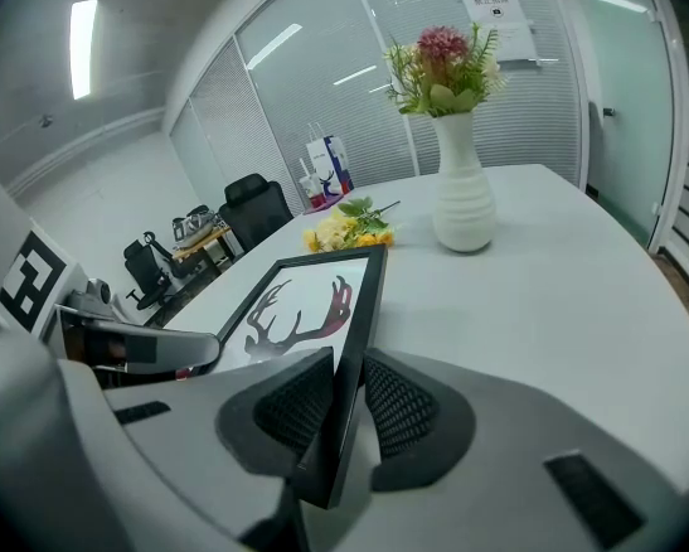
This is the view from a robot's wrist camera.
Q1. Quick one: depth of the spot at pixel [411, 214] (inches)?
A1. 17.7 in

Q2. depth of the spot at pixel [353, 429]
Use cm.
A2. 9.4 cm

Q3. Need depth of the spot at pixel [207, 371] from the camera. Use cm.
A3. 13.0 cm

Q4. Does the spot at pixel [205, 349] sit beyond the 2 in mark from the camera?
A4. yes

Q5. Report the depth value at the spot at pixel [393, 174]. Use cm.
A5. 120.4 cm

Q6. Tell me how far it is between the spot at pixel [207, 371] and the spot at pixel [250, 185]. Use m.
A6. 1.560 m

